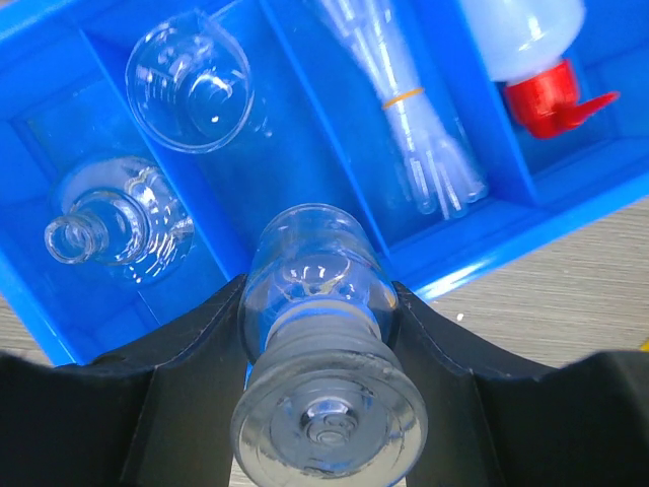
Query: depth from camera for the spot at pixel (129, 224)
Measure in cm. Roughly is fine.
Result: 19
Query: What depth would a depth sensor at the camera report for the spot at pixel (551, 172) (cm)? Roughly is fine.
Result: 24
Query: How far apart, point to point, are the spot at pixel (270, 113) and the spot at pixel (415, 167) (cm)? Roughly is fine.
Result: 10
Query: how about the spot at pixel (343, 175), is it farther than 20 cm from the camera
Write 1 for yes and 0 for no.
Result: 1
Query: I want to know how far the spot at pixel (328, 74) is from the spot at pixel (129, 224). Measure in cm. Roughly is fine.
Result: 15
